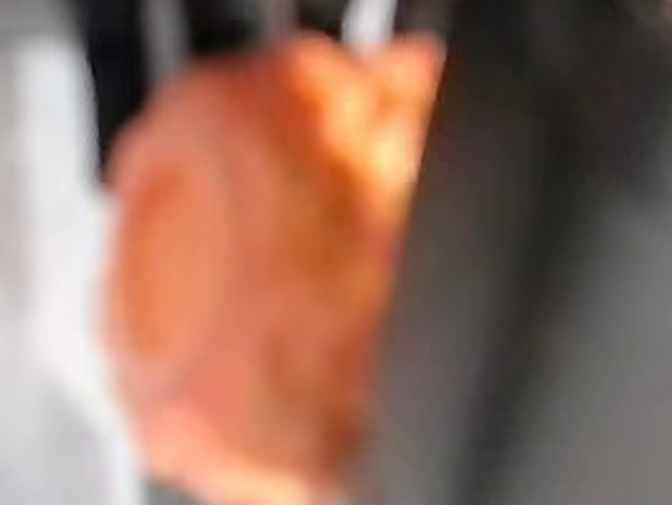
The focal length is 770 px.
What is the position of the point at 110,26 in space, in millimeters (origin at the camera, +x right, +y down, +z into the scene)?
(-37, -37, 121)

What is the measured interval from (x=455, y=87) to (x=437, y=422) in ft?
0.074

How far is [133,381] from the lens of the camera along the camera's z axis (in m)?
0.112

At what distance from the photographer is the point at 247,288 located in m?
0.095

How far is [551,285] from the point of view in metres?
0.042

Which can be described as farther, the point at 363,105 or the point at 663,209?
the point at 363,105

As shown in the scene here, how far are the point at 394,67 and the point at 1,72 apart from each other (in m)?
0.100

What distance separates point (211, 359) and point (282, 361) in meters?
0.010

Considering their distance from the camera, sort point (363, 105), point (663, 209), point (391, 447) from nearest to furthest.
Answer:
point (663, 209) → point (391, 447) → point (363, 105)

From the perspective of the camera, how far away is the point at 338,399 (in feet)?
0.308

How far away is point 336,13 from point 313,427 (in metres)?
0.078

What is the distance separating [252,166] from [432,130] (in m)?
0.049

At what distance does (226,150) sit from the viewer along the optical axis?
0.097 m

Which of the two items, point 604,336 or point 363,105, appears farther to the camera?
point 363,105

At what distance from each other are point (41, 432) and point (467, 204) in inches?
5.79

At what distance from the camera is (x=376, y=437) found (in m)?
0.063

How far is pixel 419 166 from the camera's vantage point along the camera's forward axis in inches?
1.93

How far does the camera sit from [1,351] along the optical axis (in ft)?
0.532

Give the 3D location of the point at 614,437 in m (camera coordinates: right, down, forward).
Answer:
(0.016, 0.010, 0.046)

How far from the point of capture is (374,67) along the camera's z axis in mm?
106

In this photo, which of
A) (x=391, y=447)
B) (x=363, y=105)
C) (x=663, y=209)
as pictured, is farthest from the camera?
(x=363, y=105)

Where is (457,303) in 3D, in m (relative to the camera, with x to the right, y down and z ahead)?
(0.007, 0.003, 0.049)
